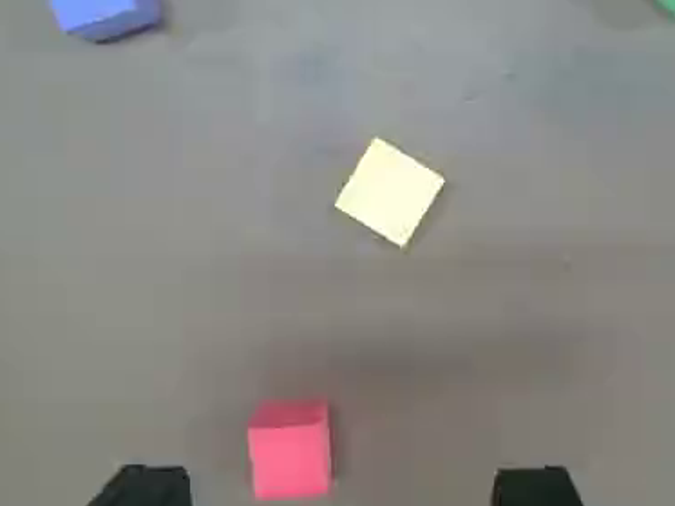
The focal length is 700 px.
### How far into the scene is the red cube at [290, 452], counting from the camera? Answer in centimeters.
56.4cm

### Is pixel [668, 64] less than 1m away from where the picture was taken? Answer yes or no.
Yes

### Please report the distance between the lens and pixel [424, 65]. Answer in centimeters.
56.2cm

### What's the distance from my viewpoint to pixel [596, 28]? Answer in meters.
0.548m

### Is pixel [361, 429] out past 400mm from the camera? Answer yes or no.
Yes

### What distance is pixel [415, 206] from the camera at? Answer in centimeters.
52.5cm

